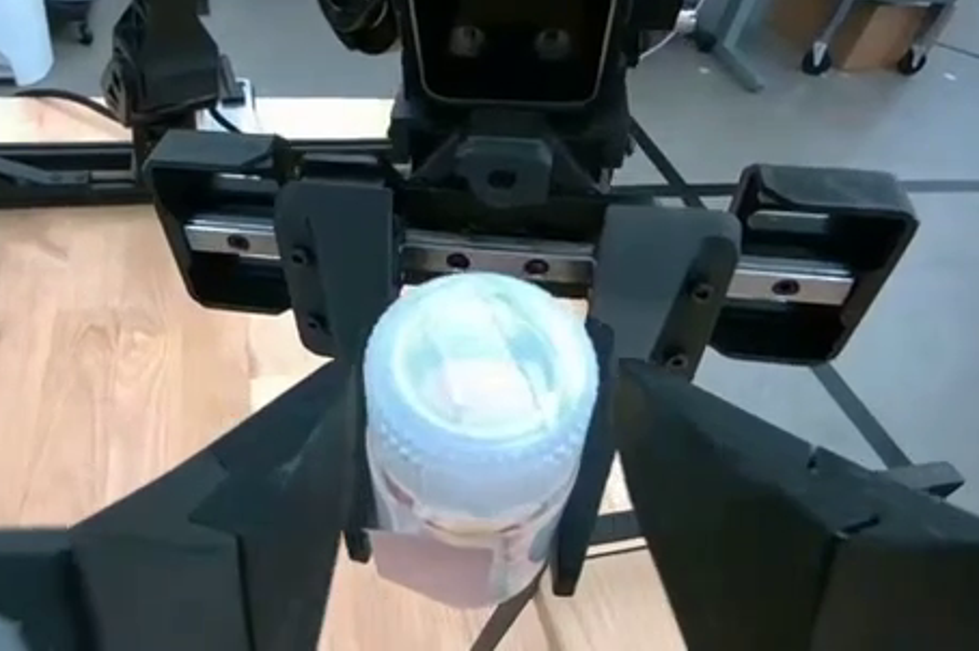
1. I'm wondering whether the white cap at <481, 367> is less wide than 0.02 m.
No.
